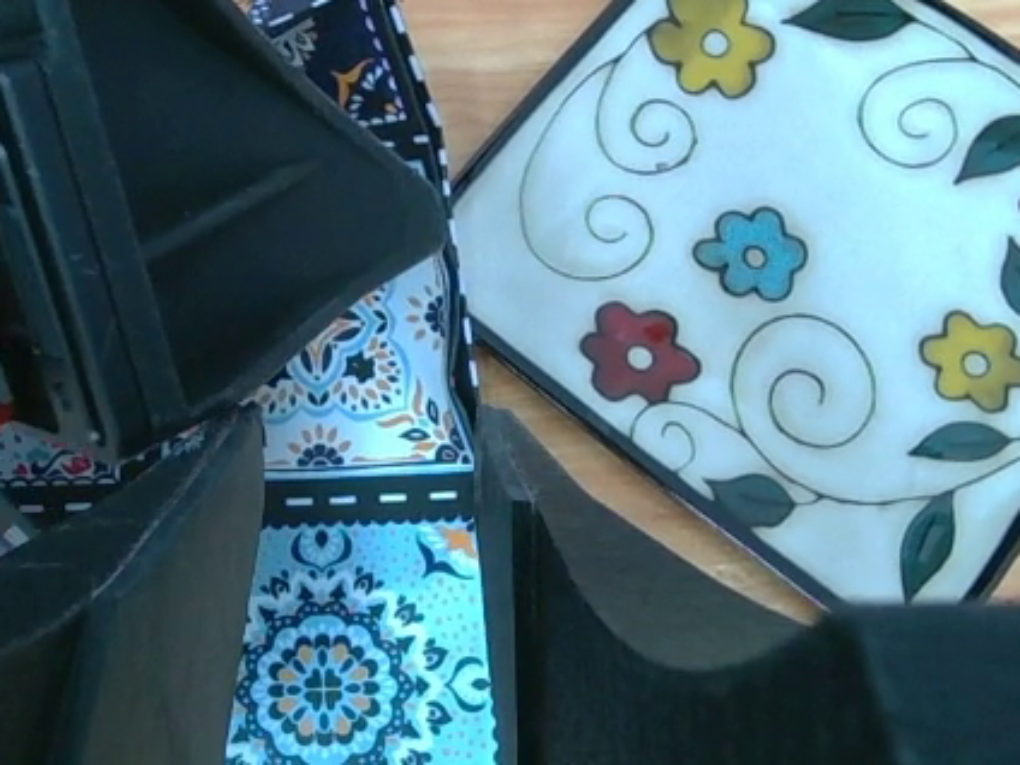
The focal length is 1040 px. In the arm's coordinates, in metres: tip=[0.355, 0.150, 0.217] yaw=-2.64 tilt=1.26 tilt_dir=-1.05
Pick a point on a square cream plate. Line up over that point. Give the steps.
Square cream plate: pixel (838, 236)
Where the gripper would land: (411, 597)
Offset right in the picture ~ 0.150 m
Offset up in the picture ~ 0.121 m
Picture right, in the arm's axes = (cos(yaw), sin(yaw)) = (cos(-2.64), sin(-2.64)) = (-0.877, -0.481)
Picture up, in the arm's axes = (-sin(yaw), cos(yaw)) = (0.481, -0.877)
Move = offset right * picture right + offset up * picture up = 0.150 * (-0.877, -0.481) + 0.121 * (0.481, -0.877) = (-0.073, -0.178) m
Goal = tip + move = (0.355, 0.150) + (-0.073, -0.178) = (0.282, -0.028) m
Length of the move = sqrt((-0.073)**2 + (-0.178)**2) = 0.192 m
Already lined up (within 0.02 m)? 0.192 >= 0.02, so no
